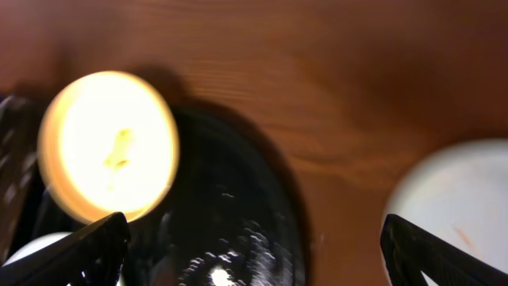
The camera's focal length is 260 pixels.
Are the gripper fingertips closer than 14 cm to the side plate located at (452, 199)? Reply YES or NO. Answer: NO
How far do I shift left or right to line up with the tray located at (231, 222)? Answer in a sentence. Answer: The arm's lateral step to align the jaws with the tray located at (231, 222) is 2.3 cm to the left.
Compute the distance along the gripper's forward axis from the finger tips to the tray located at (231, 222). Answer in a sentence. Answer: Along the gripper's pointing direction, the tray located at (231, 222) lies ahead of the fingertips by 14.9 cm.
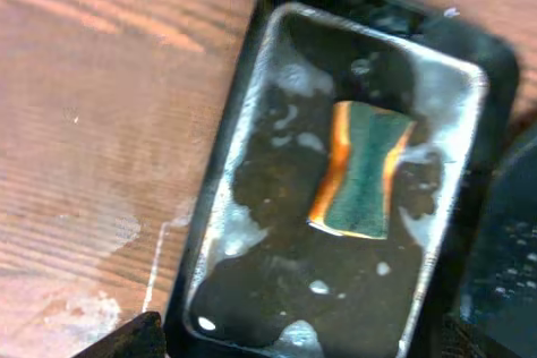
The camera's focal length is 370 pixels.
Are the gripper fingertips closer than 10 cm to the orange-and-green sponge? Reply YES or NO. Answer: NO
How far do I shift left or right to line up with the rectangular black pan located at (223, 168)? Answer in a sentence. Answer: The arm's lateral step to align the jaws with the rectangular black pan is 5.4 cm to the left.
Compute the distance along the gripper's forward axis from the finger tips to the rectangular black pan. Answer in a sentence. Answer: Along the gripper's pointing direction, the rectangular black pan lies ahead of the fingertips by 17.6 cm.
